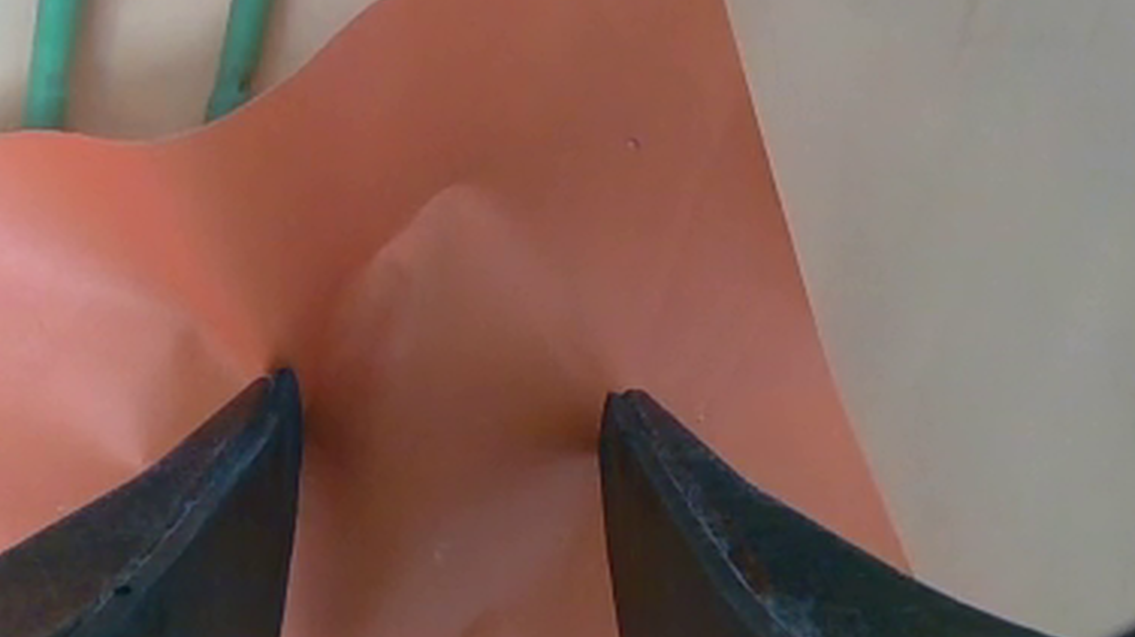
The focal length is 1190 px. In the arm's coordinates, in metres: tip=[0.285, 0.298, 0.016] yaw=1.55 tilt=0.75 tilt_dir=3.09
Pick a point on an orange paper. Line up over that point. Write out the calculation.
Orange paper: pixel (499, 212)
Going straight down, the gripper lands at: (447, 409)
Offset right in the image ~ 0.006 m
Offset up in the image ~ 0.025 m
Image right, in the arm's axes = (cos(yaw), sin(yaw)) = (cos(1.55), sin(1.55)) = (0.021, 1.000)
Image up, in the arm's axes = (-sin(yaw), cos(yaw)) = (-1.000, 0.021)
Move = offset right * image right + offset up * image up = 0.006 * (0.021, 1.000) + 0.025 * (-1.000, 0.021) = (-0.025, 0.007) m
Goal = tip + move = (0.285, 0.298) + (-0.025, 0.007) = (0.260, 0.305) m
Length of the move = sqrt((-0.025)**2 + 0.007**2) = 0.026 m
Already lined up (within 0.02 m)? 0.026 >= 0.02, so no
